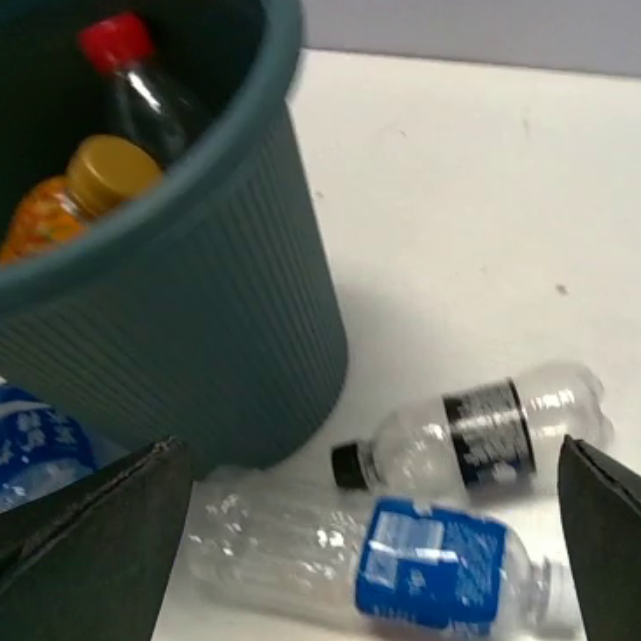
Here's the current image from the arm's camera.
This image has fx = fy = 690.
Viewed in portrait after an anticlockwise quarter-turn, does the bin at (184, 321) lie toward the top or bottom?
bottom
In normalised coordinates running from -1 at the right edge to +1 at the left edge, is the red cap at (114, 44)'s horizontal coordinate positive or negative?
positive
